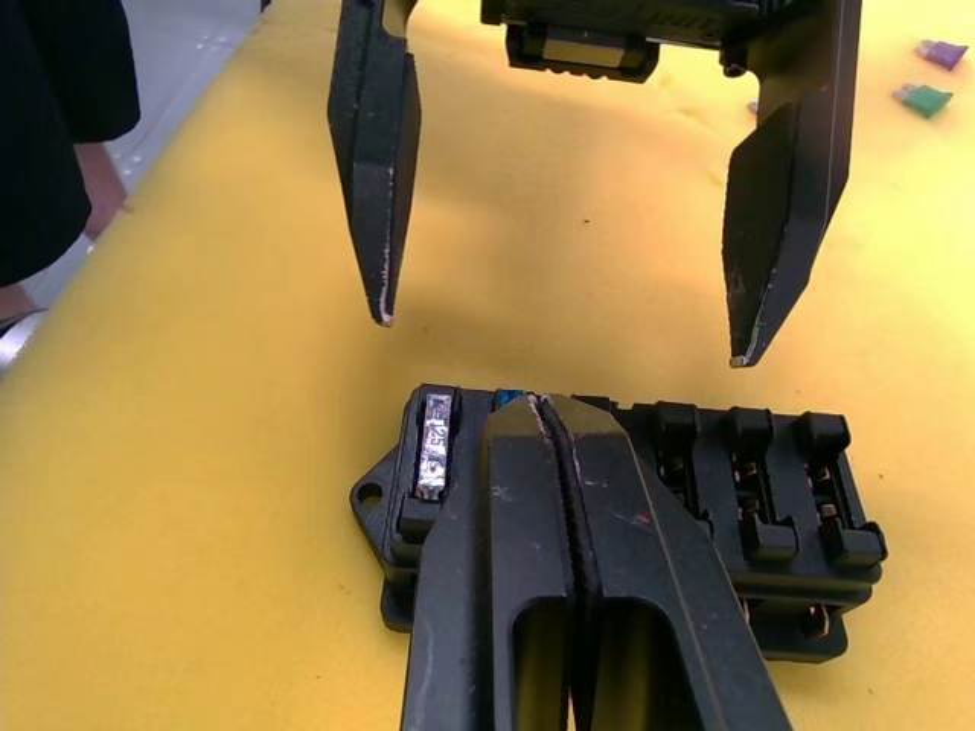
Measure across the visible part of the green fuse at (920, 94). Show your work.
Physical size: about 1.6 cm
Opposite edges: (905, 86), (941, 107)
Size in pixels = sqrt((941 - 905)^2 + (107 - 86)^2) = 42 px
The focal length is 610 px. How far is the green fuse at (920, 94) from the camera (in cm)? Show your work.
Depth = focal length * physical size / size in pixels = 610 * 1.6 / 42 = 23.2 cm
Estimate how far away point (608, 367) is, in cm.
15.0
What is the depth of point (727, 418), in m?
0.123
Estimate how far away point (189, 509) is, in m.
0.121
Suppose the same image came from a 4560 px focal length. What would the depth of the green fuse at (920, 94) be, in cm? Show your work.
Depth = focal length * physical size / size in pixels = 4560 * 1.6 / 42 = 173.7 cm
